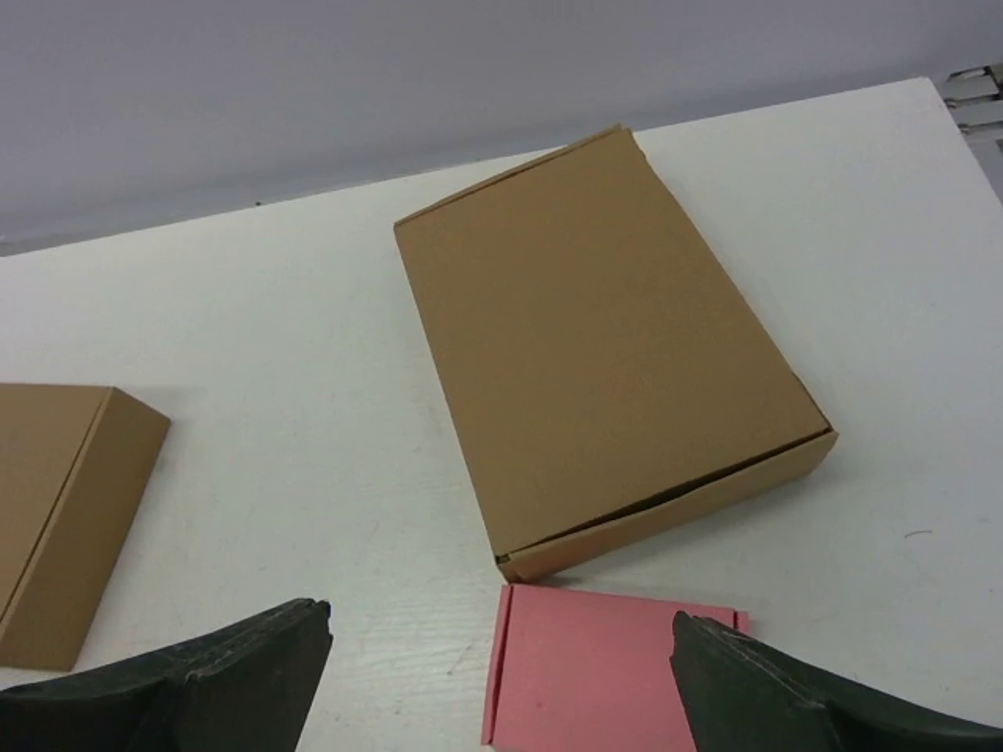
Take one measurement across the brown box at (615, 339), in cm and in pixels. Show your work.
Physical size: about 17.5 cm
Opposite edges: (451, 406), (737, 290)
Apparent size = sqrt((737 - 451)^2 + (406 - 290)^2) = 309 px
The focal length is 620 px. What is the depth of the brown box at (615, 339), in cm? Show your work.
Depth = focal length * physical size / apparent size = 620 * 17.5 / 309 = 35.1 cm
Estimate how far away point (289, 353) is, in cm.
48.8
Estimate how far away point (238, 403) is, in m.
0.476
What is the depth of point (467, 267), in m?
0.402
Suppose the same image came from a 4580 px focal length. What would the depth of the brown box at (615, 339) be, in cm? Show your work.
Depth = focal length * physical size / apparent size = 4580 * 17.5 / 309 = 259.4 cm
